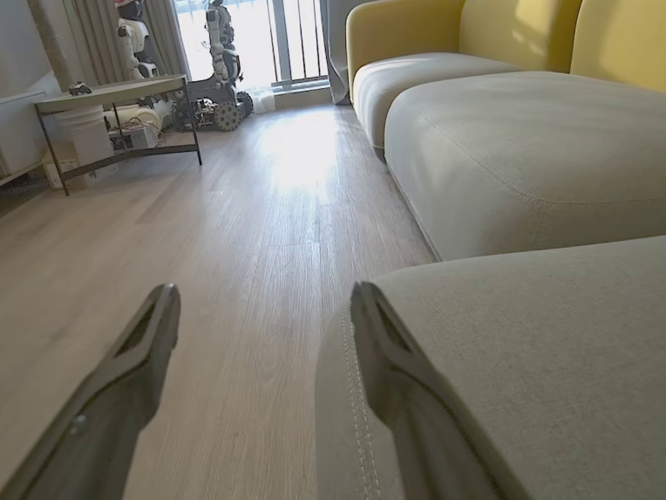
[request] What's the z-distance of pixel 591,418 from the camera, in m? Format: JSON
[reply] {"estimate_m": 0.270}
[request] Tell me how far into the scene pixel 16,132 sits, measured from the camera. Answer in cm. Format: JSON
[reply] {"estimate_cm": 186.5}
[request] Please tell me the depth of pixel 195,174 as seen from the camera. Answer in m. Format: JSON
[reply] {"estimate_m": 2.120}
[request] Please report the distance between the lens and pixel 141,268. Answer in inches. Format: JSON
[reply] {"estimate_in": 49.2}
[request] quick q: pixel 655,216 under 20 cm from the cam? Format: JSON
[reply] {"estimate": false}
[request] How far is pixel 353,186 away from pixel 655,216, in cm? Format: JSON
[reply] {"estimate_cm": 117.1}
